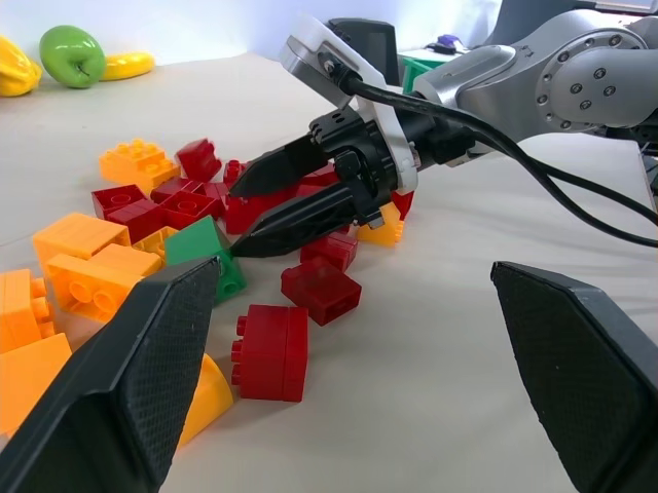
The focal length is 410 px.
distance camera to point (103, 242) - 210 mm
green block in view - Yes
